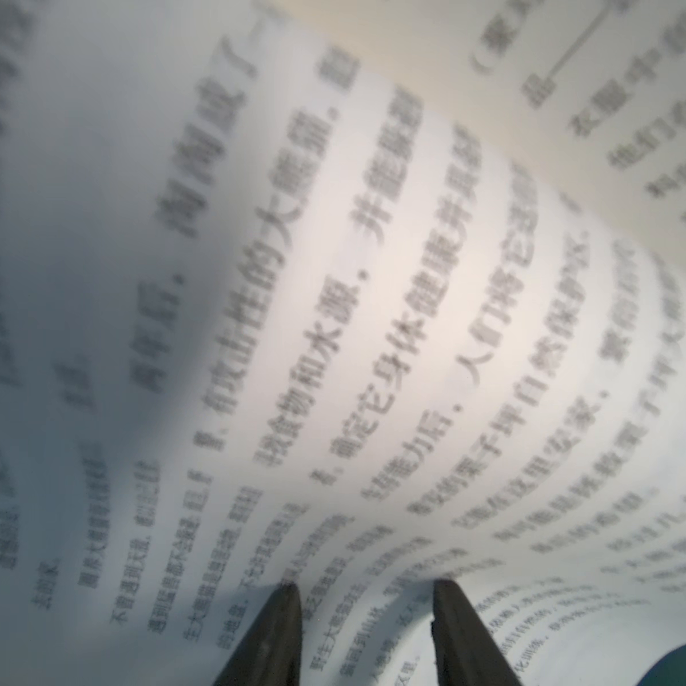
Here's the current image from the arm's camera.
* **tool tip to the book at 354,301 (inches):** 2.8
